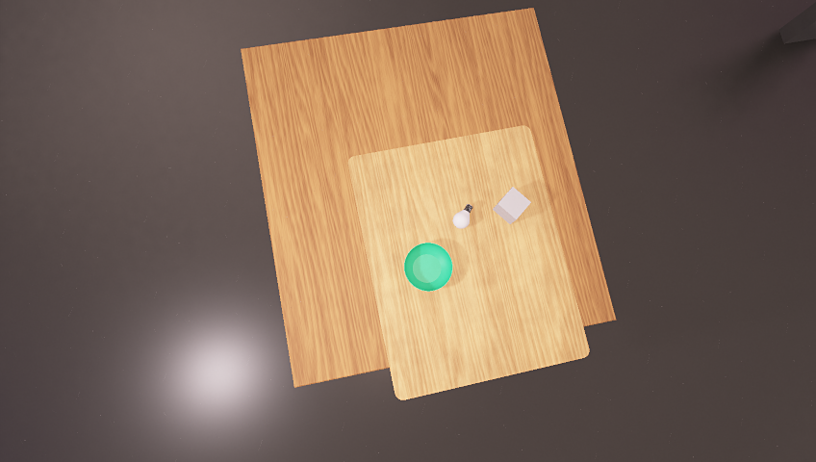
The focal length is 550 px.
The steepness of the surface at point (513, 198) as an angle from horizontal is 0°.
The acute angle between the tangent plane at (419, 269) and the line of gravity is 90°.
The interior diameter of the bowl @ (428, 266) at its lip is 10.1 centimeters.
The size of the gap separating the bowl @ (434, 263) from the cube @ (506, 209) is 14.8 centimeters.
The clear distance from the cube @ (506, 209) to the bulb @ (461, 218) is 4.7 centimeters.
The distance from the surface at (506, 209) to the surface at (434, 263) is 19.3 centimeters.
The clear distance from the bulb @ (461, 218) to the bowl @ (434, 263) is 5.8 centimeters.
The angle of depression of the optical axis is 78°.
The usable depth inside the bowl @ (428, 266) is 2.9 centimeters.
